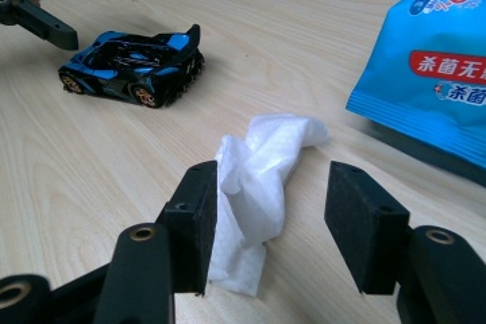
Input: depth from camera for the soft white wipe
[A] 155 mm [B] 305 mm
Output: [A] 155 mm
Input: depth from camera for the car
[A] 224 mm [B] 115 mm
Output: [A] 224 mm
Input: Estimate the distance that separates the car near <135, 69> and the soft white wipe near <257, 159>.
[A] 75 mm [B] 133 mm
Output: [B] 133 mm
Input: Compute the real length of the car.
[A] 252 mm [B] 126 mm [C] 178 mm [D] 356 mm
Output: [B] 126 mm
